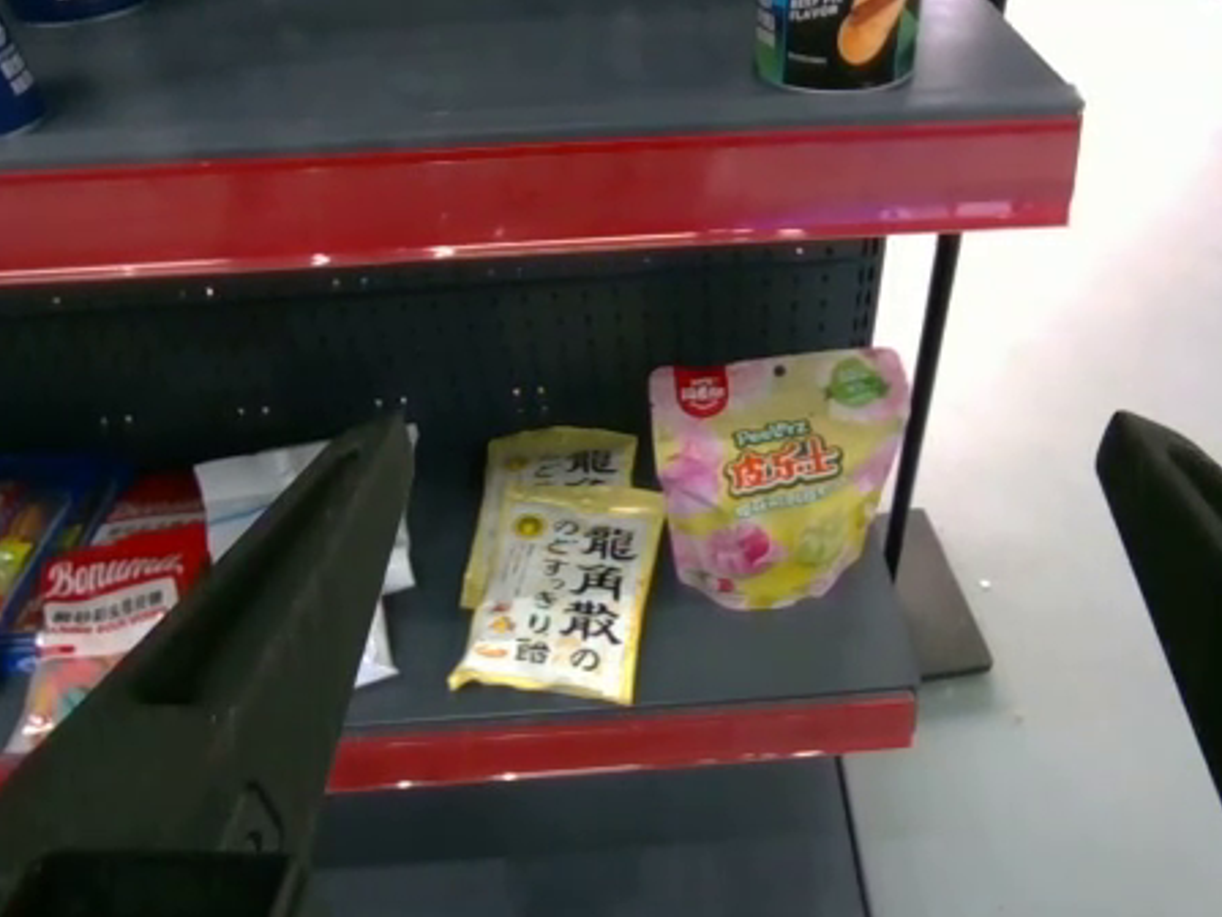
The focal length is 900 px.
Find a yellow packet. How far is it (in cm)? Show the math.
Position in the image: (555, 637)
Edge pixels: (489, 579), (642, 606)
Span in the image = √((642 − 489)² + (606 − 579)²) = 155 px
True span ≈ 11.8 cm
Depth = focal length × true span / span in the image = 900 × 11.8 / 155 = 68.5 cm
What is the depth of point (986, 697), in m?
1.236
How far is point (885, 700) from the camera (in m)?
0.635
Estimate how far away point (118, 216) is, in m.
0.325
